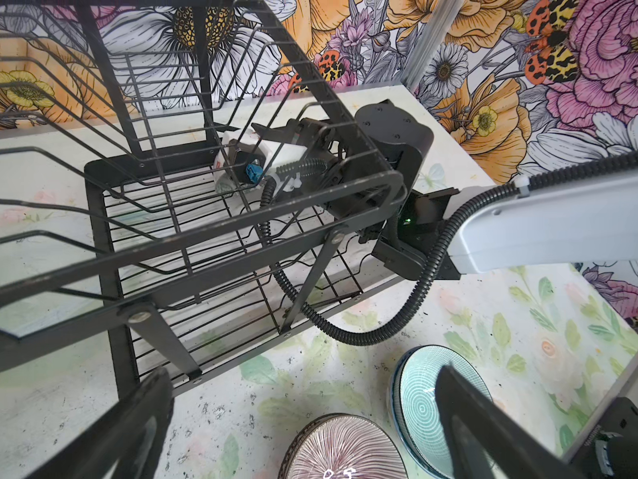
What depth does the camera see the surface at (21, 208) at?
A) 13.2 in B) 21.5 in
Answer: A
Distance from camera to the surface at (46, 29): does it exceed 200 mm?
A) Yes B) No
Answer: A
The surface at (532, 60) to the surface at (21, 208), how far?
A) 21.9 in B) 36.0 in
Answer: B
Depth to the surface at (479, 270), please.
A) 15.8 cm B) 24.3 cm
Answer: B
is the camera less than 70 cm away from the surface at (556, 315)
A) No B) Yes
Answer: B
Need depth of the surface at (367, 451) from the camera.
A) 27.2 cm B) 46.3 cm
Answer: A
